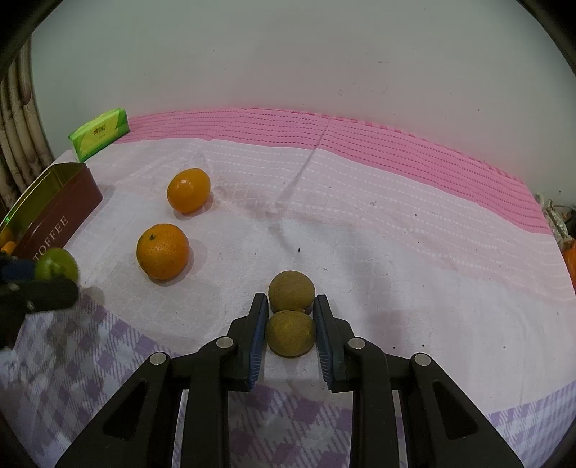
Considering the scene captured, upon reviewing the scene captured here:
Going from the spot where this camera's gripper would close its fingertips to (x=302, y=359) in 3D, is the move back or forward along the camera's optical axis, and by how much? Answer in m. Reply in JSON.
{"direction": "back", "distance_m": 0.024}

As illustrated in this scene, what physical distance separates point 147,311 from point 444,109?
1.549 feet

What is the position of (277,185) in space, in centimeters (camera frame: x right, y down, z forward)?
(-1.0, -5.1, 19.5)

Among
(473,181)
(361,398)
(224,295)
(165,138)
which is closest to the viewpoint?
(361,398)

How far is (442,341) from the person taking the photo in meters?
0.108

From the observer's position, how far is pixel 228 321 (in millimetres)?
119

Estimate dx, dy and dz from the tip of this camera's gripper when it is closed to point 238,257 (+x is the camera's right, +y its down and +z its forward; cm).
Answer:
(-3.5, -2.6, 1.8)

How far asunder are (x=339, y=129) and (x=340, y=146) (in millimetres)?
63

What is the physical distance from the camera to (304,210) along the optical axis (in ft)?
0.563

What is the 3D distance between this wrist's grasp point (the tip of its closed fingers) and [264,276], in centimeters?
2.4

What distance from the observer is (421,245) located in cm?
16.0

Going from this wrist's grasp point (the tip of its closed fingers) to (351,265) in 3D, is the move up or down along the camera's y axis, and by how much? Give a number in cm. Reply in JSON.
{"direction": "up", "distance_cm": 2.1}

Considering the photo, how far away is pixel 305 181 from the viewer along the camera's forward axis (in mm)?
199

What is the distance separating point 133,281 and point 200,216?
77mm

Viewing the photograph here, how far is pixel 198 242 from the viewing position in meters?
0.156

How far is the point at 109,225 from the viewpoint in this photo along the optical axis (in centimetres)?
16.4

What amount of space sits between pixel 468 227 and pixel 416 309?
0.137 metres

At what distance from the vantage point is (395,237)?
16.3 cm

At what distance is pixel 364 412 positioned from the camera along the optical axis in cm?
4.6

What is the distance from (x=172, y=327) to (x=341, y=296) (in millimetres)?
105

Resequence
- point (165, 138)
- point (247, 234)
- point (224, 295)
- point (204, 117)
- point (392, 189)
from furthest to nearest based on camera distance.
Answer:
point (204, 117), point (165, 138), point (392, 189), point (247, 234), point (224, 295)

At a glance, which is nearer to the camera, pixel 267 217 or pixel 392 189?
pixel 267 217

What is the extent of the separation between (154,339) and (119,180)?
222 millimetres

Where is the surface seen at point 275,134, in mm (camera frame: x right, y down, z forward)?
(-18, -149, 279)

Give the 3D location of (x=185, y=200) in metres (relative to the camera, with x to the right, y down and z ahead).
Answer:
(-0.082, -0.034, 0.160)

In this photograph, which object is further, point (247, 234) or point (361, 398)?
point (247, 234)
